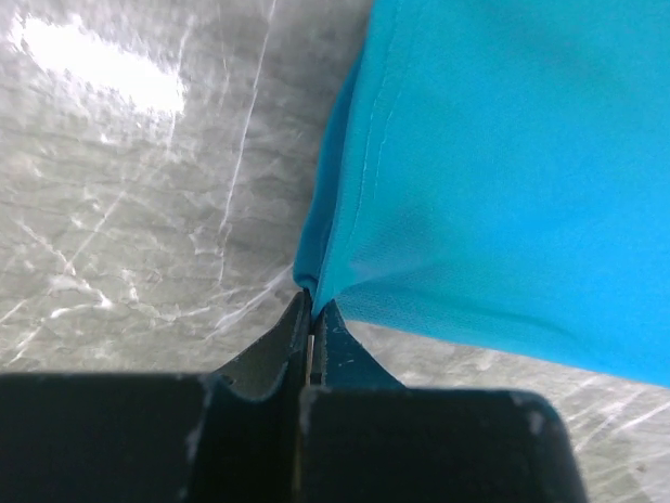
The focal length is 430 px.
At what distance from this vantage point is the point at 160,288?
16.9 centimetres

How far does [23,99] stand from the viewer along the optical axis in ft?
0.405

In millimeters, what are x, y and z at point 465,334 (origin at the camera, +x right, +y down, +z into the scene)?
(65, 42, 212)

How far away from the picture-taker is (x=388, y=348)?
21.1 cm

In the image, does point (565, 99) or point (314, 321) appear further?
point (565, 99)

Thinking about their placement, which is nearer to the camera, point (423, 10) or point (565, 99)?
point (423, 10)

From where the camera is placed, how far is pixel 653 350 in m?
0.248

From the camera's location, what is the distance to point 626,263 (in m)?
0.205

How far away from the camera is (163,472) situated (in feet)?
0.098

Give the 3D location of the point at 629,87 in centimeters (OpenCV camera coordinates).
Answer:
(10.7, -6.0, 15.3)

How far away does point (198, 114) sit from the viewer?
5.29 inches

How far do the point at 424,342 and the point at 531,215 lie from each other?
0.080 meters

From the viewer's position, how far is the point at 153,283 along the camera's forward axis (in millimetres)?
167

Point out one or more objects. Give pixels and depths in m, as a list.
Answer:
- teal cloth (499,175): 0.164 m

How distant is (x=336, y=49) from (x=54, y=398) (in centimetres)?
12.5

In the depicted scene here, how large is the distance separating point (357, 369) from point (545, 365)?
0.667 feet

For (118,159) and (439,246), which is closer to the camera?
(118,159)

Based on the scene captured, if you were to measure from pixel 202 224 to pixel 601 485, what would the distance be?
0.395 meters
